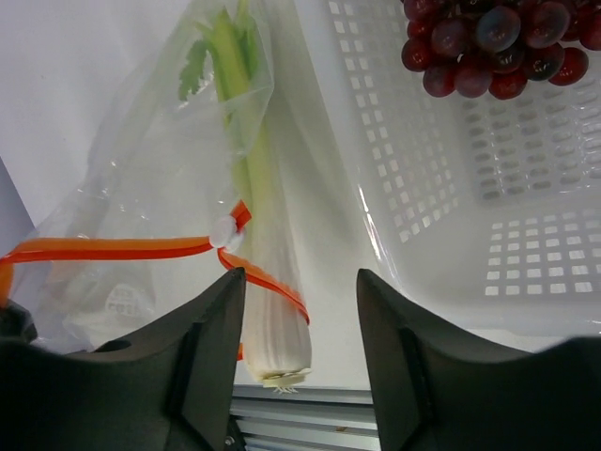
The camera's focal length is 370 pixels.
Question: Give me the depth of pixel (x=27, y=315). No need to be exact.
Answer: It's 15 centimetres away.

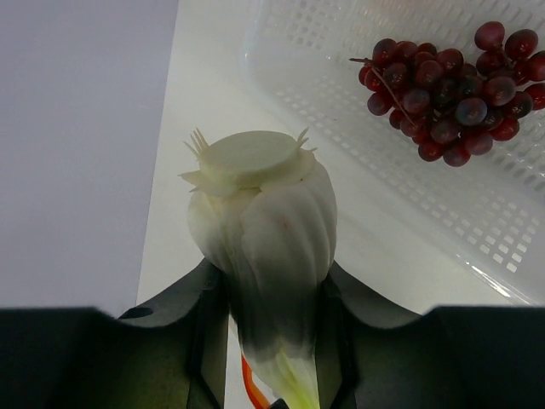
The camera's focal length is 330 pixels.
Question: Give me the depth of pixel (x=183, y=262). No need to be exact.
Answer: It's 68 centimetres away.

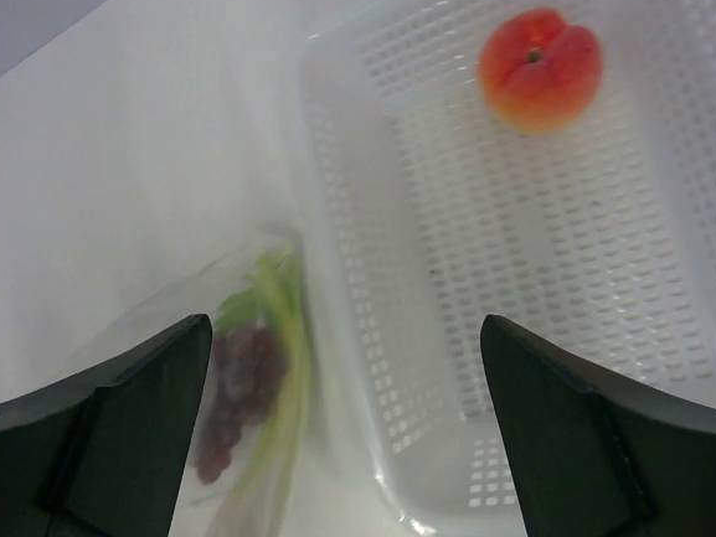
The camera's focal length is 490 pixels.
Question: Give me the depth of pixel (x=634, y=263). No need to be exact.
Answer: It's 35 centimetres away.

